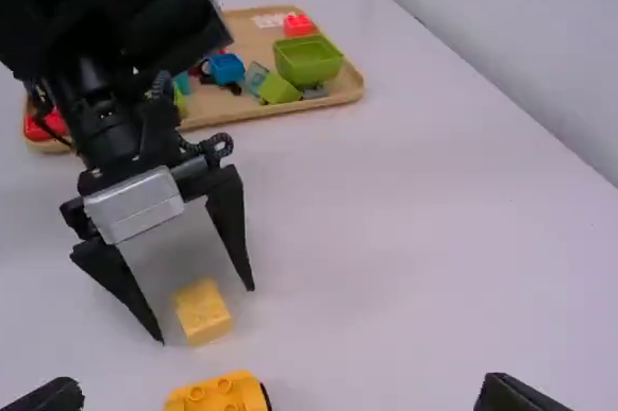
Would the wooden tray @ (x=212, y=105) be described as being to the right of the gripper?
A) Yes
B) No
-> B
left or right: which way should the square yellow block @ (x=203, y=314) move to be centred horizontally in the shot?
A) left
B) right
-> B
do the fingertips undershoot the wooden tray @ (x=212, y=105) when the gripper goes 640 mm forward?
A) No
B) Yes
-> A
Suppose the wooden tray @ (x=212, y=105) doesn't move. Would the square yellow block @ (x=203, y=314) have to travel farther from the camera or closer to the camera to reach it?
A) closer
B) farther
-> B
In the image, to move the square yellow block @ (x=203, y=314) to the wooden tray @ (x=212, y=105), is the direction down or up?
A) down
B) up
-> B
